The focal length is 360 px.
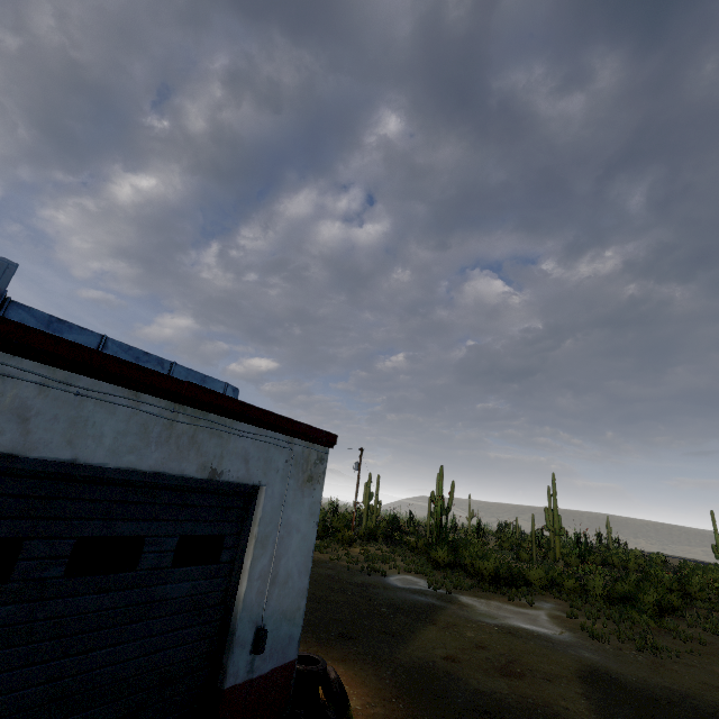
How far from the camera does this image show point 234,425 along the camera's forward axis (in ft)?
16.0

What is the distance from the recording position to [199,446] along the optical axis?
14.5ft

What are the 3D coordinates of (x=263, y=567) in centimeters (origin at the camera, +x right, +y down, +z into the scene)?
(-136, 296, 510)

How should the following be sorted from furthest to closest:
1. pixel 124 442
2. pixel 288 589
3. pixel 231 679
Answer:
pixel 288 589 > pixel 231 679 > pixel 124 442

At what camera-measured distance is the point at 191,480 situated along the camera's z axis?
4426 mm

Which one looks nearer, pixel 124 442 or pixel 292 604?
pixel 124 442

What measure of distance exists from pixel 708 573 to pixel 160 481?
5030cm

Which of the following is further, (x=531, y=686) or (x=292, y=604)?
(x=531, y=686)

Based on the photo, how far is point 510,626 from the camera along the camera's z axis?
521 inches

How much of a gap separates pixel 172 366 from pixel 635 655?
16.9 m

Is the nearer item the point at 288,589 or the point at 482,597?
the point at 288,589

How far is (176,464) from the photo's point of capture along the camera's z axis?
13.7 ft

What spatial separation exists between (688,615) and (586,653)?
1245cm

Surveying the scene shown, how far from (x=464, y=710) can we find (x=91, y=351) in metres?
8.84

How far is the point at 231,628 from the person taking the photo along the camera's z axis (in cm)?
467

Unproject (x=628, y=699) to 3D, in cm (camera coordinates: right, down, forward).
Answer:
(628, 793, 839)

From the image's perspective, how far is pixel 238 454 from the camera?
4910mm

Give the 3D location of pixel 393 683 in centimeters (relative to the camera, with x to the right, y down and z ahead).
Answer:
(72, 677, 751)

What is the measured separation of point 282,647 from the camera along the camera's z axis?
5.27 m

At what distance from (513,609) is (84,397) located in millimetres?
19739

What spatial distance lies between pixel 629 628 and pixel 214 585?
19443 millimetres

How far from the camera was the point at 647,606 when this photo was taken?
17188mm

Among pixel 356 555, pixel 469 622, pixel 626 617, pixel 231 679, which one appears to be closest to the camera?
pixel 231 679
